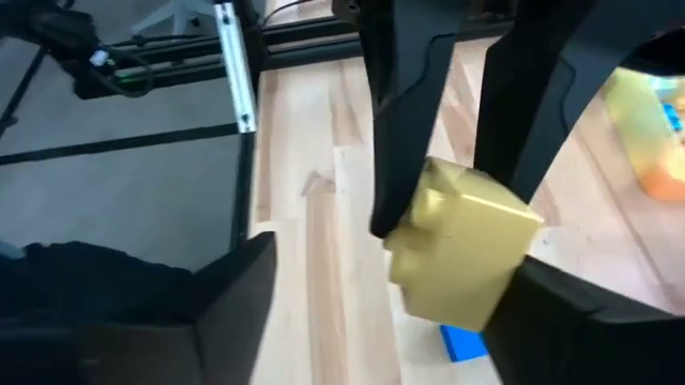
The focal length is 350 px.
> With the camera held level facing south, which way from centre lies the blue block seen at 465,345, west or east?
A. east B. west
B. west
> If the wrist turned the camera toward the yellow block seen at 457,245, would it be turning left or right?
A. left B. right
B. right
> Relative to the blue block seen at 465,345, which way, right or left in the camera view, is the gripper's sideways misalignment?
A. right B. left
B. left
> If a point cloud filter discards everything nearer than a cutoff distance, which of the blue block seen at 465,345 or the yellow block seen at 457,245 could survive while the other is cut?
A. the blue block B. the yellow block
A. the blue block
